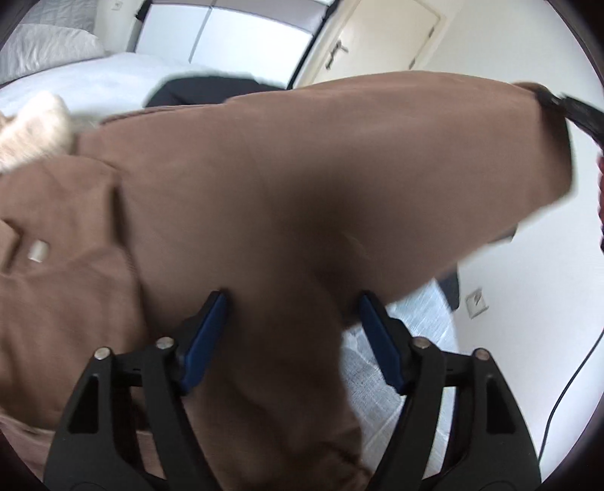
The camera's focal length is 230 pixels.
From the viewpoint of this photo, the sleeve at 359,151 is 0.106 m away.
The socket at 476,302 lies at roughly 0.705 m from the camera.
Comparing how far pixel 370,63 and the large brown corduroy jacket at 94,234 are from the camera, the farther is pixel 370,63.
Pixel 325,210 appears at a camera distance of 0.108 m.
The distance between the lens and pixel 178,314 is 0.094 m.
